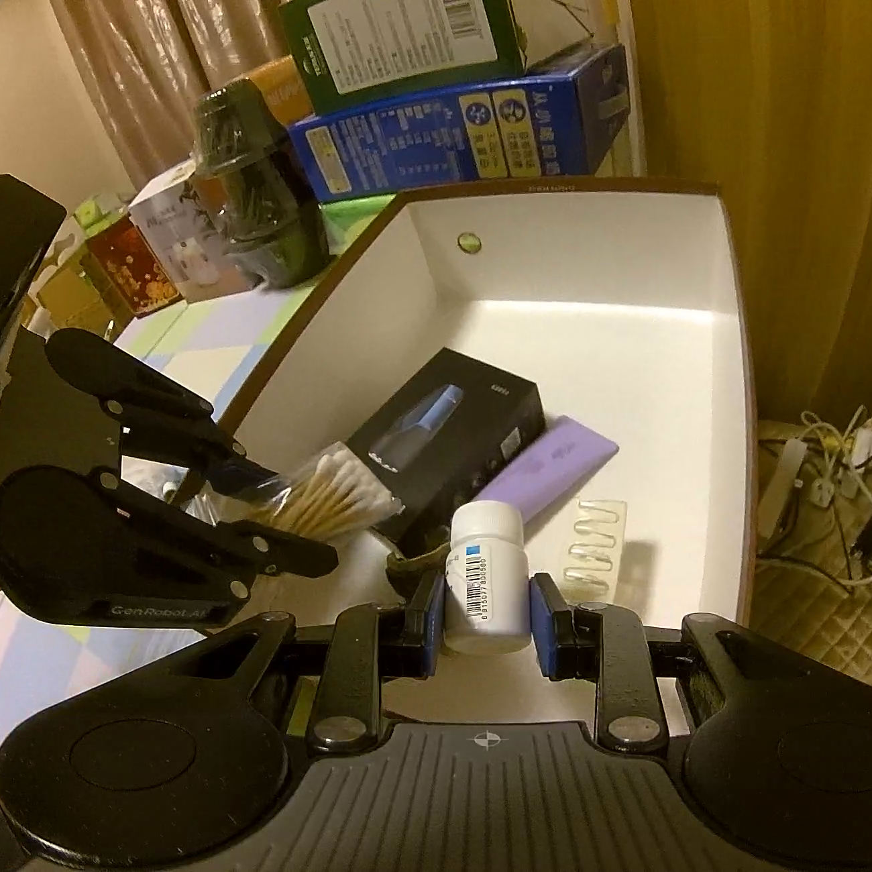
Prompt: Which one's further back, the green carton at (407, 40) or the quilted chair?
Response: the quilted chair

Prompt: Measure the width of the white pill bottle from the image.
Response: 2.3 centimeters

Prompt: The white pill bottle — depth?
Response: 13.3 centimeters

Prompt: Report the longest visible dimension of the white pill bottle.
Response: 4.5 centimeters

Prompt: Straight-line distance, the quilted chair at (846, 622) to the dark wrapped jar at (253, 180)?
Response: 84.2 centimeters

